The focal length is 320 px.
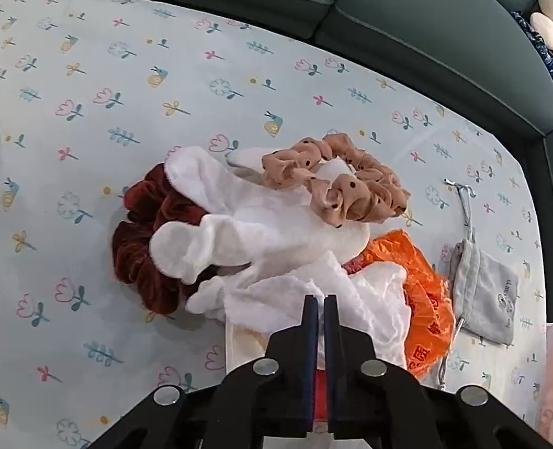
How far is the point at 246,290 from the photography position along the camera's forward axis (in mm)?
135

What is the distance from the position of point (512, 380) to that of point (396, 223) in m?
0.200

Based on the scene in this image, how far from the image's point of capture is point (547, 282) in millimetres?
559

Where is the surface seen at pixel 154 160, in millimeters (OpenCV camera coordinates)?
(-80, -40, 196)

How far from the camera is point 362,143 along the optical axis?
9.71 inches

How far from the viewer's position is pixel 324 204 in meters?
0.127

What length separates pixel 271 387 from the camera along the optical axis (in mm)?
74

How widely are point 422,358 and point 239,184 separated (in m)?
0.156

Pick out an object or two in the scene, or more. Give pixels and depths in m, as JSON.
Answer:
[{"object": "flowered tablecloth", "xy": [58, 100], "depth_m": 0.185}]

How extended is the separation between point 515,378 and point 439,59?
618 mm

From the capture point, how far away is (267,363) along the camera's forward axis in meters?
0.079

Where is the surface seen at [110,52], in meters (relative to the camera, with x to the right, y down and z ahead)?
(-0.139, -0.135, 0.208)

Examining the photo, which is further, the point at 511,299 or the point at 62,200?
the point at 511,299

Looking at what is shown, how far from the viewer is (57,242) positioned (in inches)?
6.39

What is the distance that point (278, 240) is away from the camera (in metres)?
0.133

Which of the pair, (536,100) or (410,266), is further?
(536,100)

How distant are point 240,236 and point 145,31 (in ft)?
0.712

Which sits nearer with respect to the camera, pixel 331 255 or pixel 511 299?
pixel 331 255
